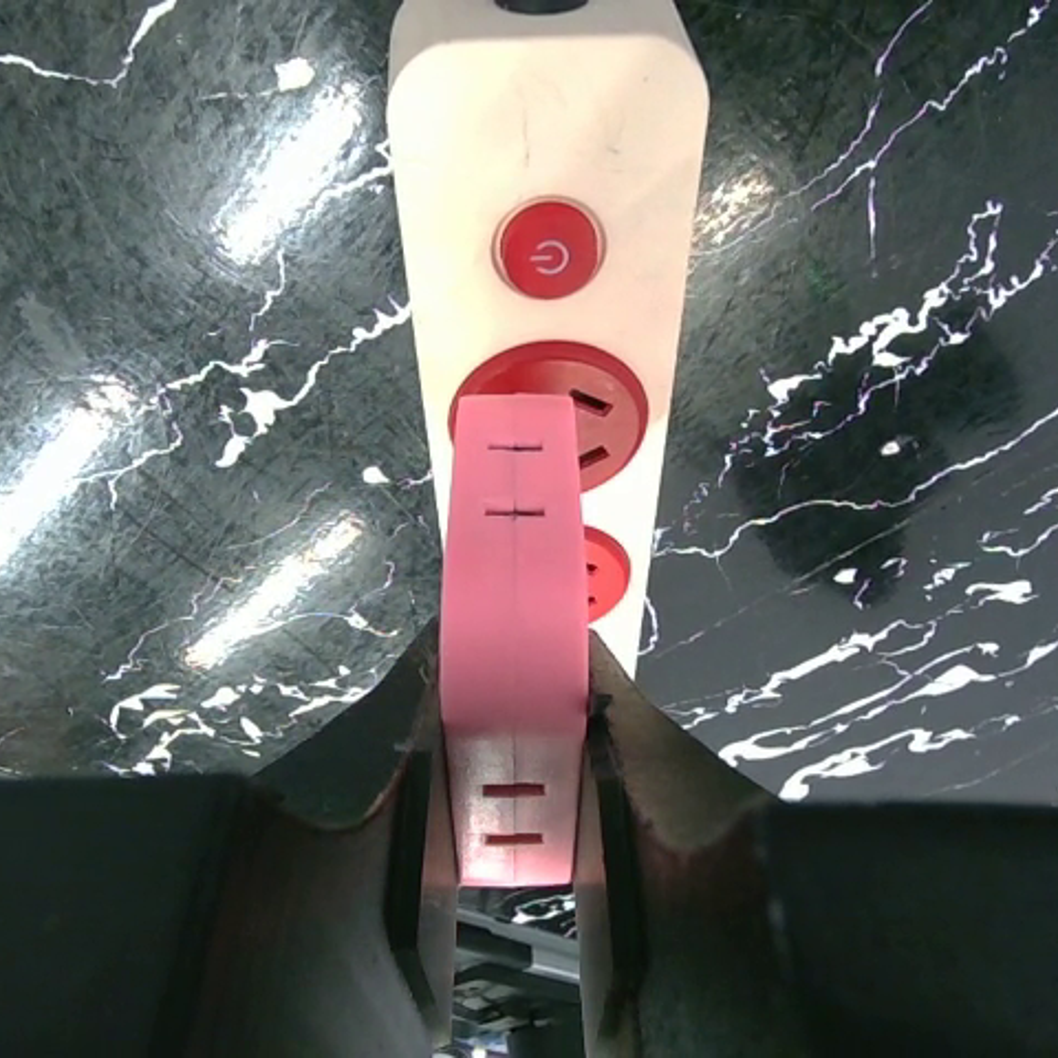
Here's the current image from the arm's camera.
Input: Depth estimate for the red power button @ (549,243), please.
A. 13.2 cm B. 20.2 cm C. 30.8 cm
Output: A
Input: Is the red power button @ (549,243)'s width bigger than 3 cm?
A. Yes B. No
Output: B
